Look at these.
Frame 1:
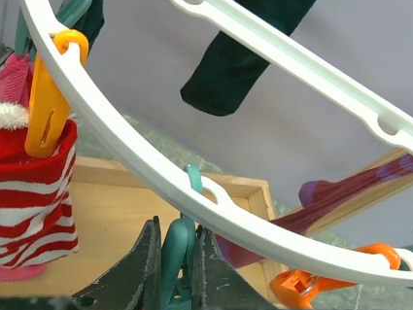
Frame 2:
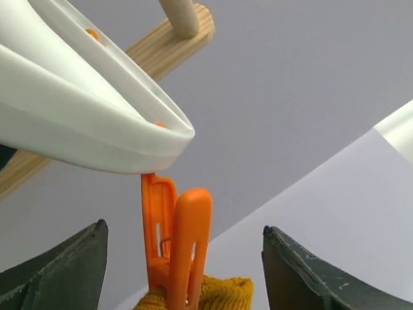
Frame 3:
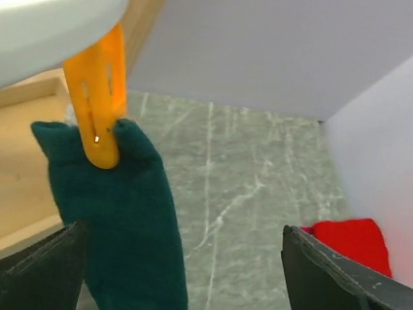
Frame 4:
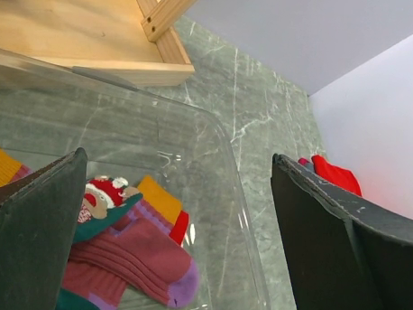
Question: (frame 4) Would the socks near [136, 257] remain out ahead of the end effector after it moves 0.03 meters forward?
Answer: Yes.

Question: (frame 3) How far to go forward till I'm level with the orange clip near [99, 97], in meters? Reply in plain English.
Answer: The orange clip near [99, 97] lies ahead of the gripper tips, along the gripper axis, by 0.034 meters.

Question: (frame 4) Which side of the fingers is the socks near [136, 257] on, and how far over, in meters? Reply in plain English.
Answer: The horizontal offset in the image from the tool tip to the socks near [136, 257] is 0.061 meters left.

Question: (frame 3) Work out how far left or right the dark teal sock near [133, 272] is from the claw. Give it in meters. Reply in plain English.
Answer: The off-center distance of the dark teal sock near [133, 272] from the gripper centerline is 0.025 meters left.

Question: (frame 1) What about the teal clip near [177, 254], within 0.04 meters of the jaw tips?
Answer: Yes.

